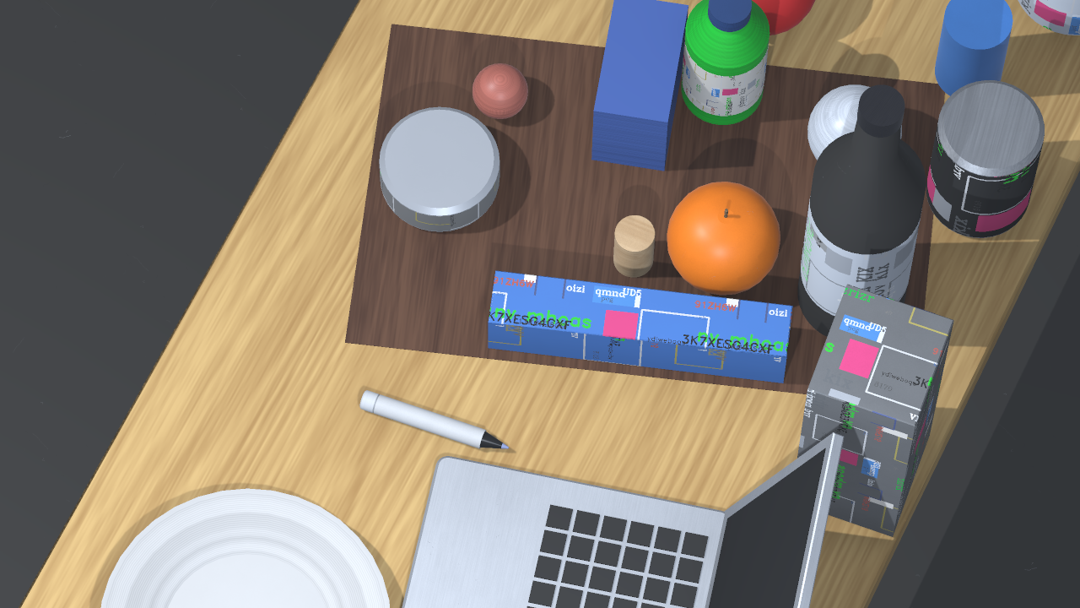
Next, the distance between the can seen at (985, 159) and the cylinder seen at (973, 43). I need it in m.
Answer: 0.11
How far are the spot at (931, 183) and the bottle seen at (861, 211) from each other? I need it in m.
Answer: 0.21
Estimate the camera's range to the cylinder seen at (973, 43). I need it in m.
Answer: 3.47
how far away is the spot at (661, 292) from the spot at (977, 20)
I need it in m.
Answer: 0.30
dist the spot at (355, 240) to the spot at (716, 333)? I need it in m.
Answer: 0.27
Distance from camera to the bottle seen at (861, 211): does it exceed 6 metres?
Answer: No.
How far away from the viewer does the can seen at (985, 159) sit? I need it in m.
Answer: 3.40
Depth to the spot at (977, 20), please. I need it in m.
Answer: 3.48
